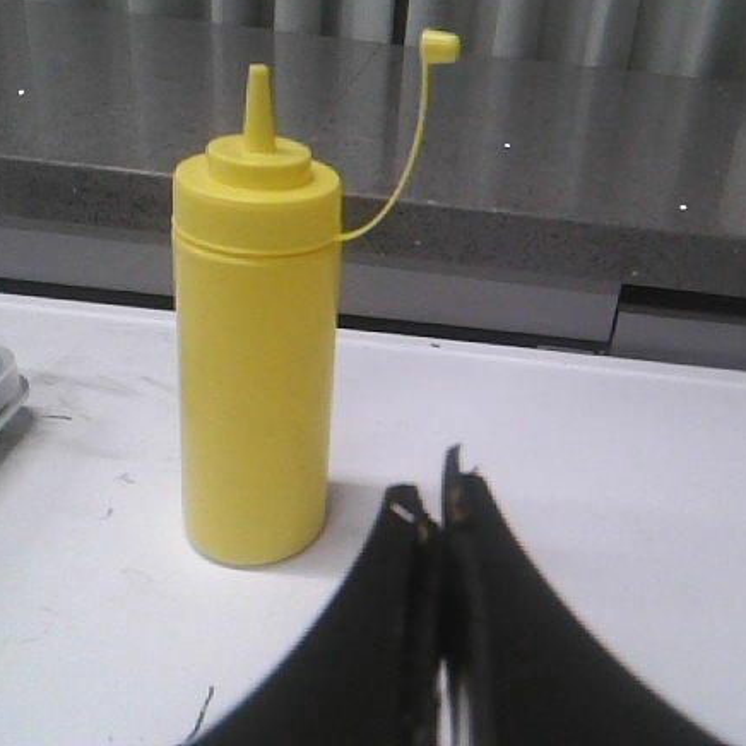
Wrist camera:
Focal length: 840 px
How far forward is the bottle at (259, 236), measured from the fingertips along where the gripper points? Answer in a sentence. The bottle at (259, 236) is 186mm ahead.
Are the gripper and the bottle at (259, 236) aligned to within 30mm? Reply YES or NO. NO
